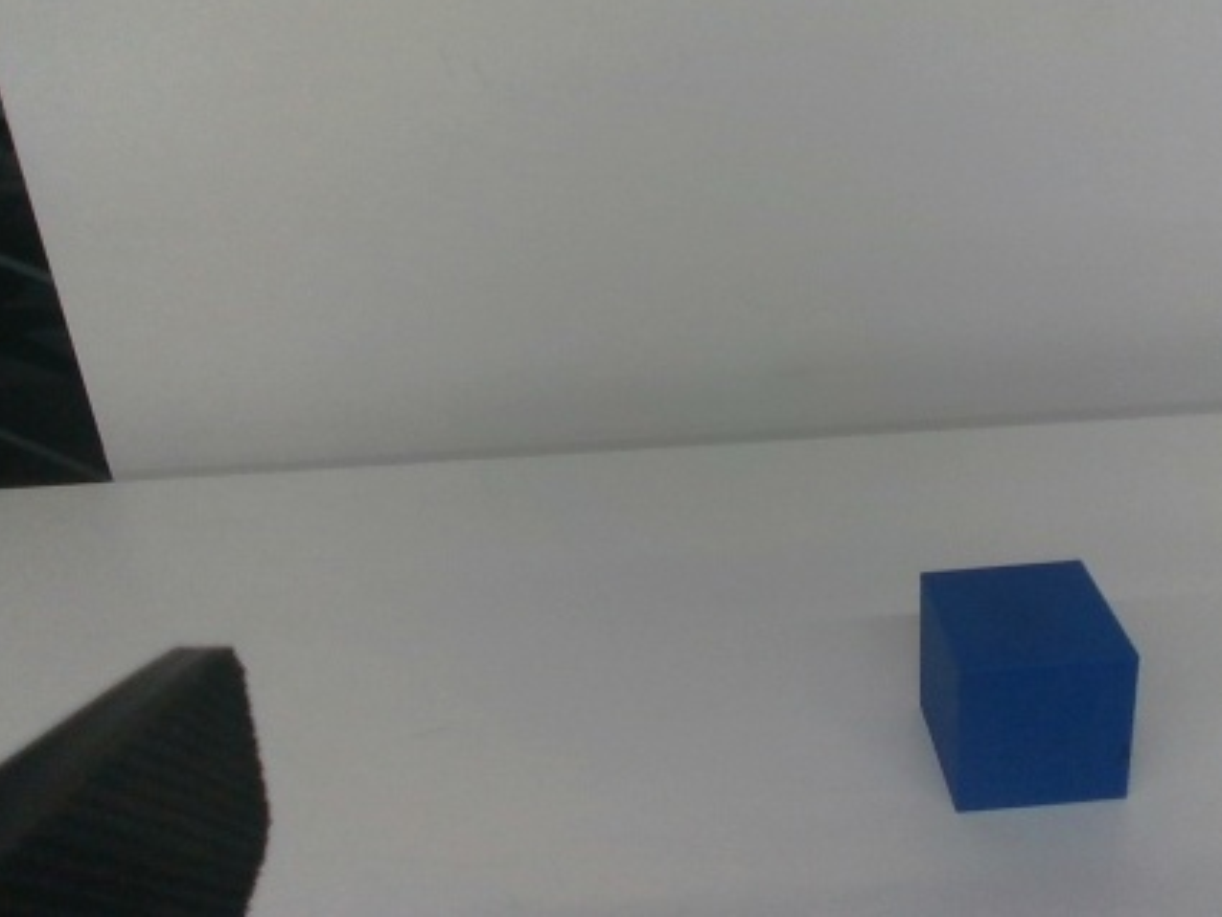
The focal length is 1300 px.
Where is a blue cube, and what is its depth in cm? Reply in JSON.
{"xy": [1025, 682], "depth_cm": 35.5}
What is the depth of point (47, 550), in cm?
54.3
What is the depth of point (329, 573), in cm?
51.3
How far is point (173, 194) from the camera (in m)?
0.58
